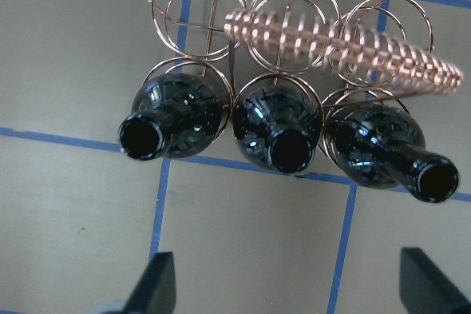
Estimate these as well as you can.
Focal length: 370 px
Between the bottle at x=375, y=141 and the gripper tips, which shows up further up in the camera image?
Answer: the bottle at x=375, y=141
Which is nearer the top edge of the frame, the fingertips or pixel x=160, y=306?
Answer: the fingertips
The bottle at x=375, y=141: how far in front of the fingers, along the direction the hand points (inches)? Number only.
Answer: 5.0
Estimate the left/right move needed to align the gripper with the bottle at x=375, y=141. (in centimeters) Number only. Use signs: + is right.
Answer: 7.8
